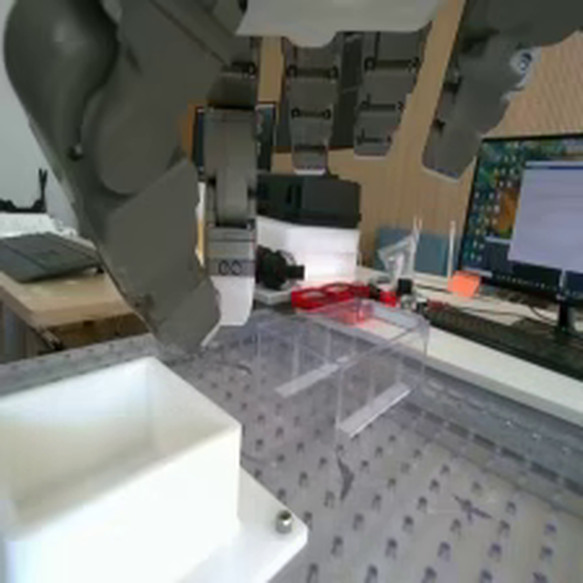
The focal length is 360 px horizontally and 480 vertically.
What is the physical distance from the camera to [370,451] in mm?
307

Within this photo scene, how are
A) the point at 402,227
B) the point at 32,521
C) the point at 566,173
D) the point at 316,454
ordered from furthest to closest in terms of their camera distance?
1. the point at 402,227
2. the point at 566,173
3. the point at 316,454
4. the point at 32,521

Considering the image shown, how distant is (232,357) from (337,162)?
10.306 ft

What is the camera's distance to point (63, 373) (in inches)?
14.68

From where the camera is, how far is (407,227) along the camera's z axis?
9.779 ft

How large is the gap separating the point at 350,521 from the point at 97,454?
0.563 feet

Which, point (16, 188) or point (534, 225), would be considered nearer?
point (534, 225)

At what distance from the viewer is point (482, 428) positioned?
37.1 cm

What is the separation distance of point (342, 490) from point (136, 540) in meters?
0.15

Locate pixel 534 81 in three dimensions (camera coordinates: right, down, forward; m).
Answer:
(1.616, -1.059, 2.383)

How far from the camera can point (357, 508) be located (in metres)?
0.25

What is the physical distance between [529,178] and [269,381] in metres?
0.95

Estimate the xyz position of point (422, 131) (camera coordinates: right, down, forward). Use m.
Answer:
(1.031, -0.966, 2.865)

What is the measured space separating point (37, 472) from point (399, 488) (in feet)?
0.80

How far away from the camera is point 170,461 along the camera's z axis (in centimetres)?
17.0

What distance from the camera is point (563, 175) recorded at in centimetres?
90.8

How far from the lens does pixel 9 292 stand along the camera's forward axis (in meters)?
0.72

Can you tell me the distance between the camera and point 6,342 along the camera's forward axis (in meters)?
1.15

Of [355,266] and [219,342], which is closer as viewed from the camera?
[219,342]

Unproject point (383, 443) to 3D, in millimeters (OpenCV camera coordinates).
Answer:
(80, 104, 320)

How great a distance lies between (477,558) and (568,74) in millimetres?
2871

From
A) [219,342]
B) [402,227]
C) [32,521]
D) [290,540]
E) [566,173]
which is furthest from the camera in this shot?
[402,227]

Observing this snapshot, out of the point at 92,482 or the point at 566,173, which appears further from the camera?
the point at 566,173
